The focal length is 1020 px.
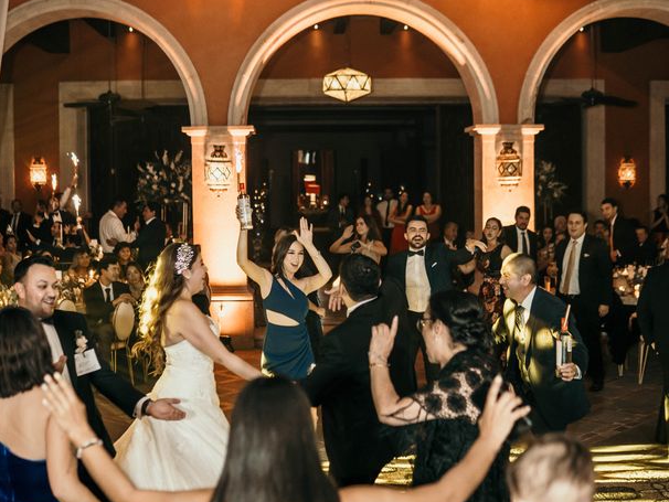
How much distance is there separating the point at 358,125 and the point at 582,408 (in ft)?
51.5

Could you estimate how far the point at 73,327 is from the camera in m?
4.26

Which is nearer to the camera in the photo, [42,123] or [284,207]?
[42,123]

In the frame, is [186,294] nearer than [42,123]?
Yes

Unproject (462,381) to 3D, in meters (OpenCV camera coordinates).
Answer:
(0.44, 0.45, 3.47)

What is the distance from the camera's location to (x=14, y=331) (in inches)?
125

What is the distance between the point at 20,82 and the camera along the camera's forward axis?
16.3 m

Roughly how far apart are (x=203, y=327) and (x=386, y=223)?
12.2 m

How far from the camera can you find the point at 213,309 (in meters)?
11.4

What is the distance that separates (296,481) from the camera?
2107mm

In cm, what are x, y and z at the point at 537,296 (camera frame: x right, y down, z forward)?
(100, 22, 503)

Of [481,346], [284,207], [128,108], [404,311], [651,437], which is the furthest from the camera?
[284,207]

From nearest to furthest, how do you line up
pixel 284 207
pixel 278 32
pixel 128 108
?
pixel 278 32 < pixel 128 108 < pixel 284 207

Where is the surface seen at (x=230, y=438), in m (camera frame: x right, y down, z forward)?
(-0.22, 0.40, 2.16)

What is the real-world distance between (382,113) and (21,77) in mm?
6579

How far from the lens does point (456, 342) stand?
359cm

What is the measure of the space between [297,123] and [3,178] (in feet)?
18.3

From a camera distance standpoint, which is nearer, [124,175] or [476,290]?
[476,290]

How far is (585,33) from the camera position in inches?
641

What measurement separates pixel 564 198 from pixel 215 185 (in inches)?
276

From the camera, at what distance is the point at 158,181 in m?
14.8

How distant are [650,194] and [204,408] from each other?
13.1 m

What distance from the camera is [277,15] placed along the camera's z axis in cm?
1163
